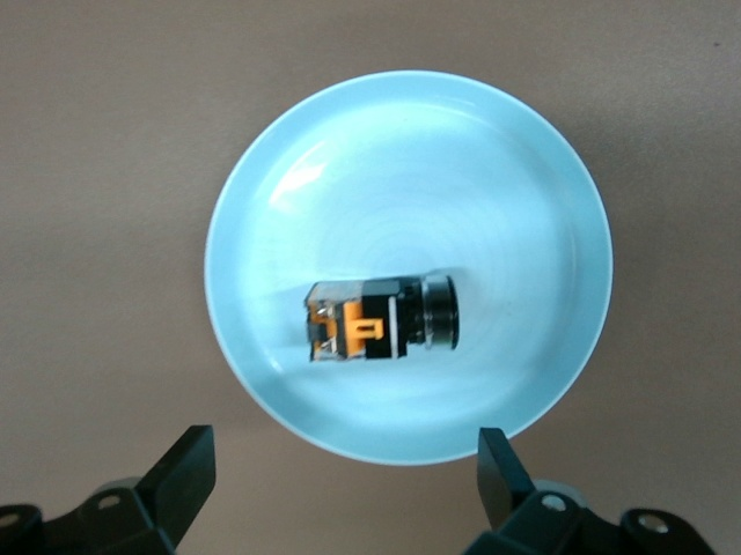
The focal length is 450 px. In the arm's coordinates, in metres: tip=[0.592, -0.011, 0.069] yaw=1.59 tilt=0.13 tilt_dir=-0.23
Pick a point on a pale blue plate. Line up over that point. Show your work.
Pale blue plate: at (397, 172)
Going straight down, the gripper lands at: (358, 373)
Offset right in the image: about 0.021 m
Offset up in the image: about 0.102 m
Image right, in the arm's axes = (cos(yaw), sin(yaw)) = (cos(1.59), sin(1.59)) = (-0.019, 1.000)
Image up, in the arm's axes = (-sin(yaw), cos(yaw)) = (-1.000, -0.019)
Move = offset right * image right + offset up * image up = 0.021 * (-0.019, 1.000) + 0.102 * (-1.000, -0.019) = (-0.102, 0.019) m
Target = tip + move = (0.592, -0.011) + (-0.102, 0.019) = (0.490, 0.008) m
Length of the move = sqrt((-0.102)^2 + 0.019^2) = 0.104 m
Already lined up (within 0.02 m)? 0.104 >= 0.02, so no
